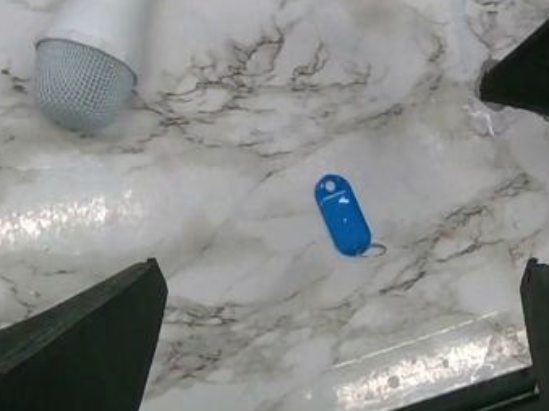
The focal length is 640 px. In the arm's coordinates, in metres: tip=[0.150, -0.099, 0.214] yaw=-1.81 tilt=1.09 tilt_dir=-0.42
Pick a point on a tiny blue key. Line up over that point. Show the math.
Tiny blue key: at (334, 193)
Where the gripper would land: (232, 302)
Offset right in the picture ≈ 0.055 m
Offset up in the picture ≈ 0.063 m
Picture right, in the arm's axes = (cos(yaw), sin(yaw)) = (cos(-1.81), sin(-1.81)) = (-0.237, -0.972)
Picture up, in the arm's axes = (-sin(yaw), cos(yaw)) = (0.972, -0.237)
Move = offset right × picture right + offset up × picture up = 0.055 × (-0.237, -0.972) + 0.063 × (0.972, -0.237) = (0.048, -0.068) m
Goal = tip + move = (0.150, -0.099) + (0.048, -0.068) = (0.198, -0.167) m
Length of the move = √(0.048² + (-0.068)²) = 0.083 m
Lined up before the move (within 0.02 m)? 0.083 ≥ 0.02, so no
